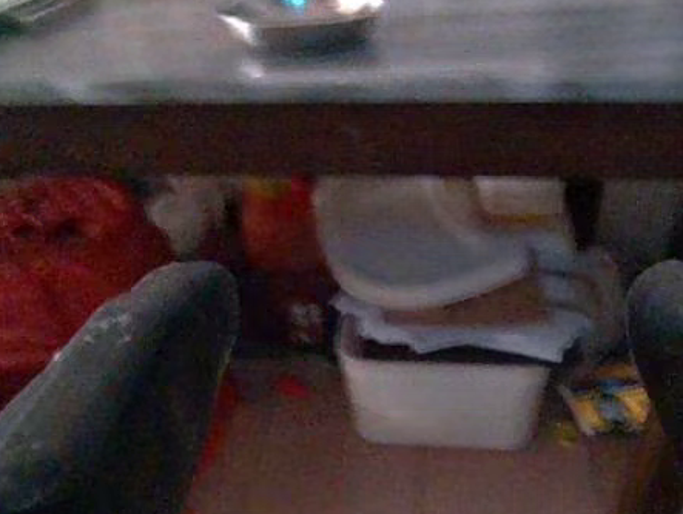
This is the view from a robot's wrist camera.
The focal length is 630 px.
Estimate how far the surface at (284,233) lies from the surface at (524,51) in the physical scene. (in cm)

66.1

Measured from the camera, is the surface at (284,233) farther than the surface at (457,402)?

yes

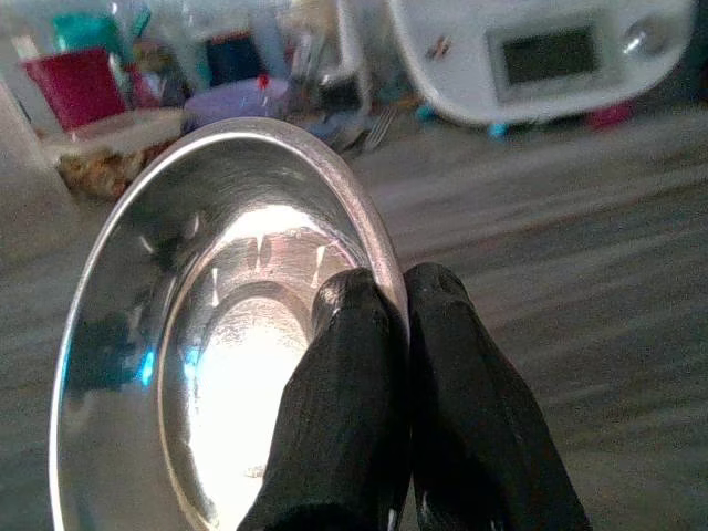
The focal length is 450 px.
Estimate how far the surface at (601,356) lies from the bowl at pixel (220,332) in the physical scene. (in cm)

16.5

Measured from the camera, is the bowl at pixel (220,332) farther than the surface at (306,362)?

yes

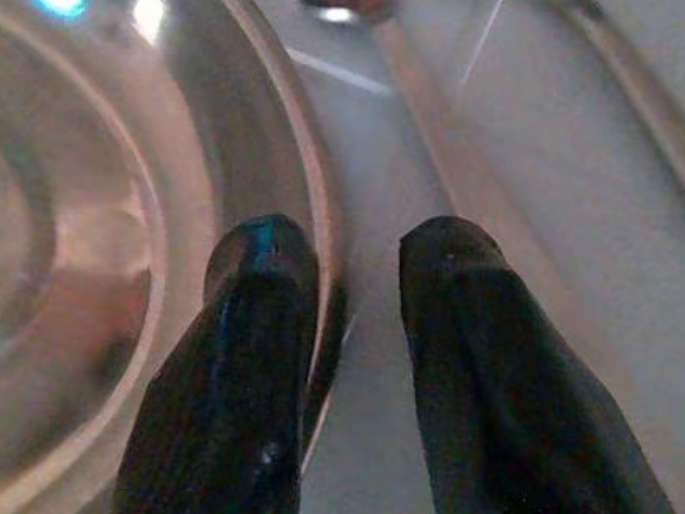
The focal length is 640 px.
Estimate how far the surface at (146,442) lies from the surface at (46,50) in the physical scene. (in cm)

9.8

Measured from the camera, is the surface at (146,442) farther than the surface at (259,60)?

no

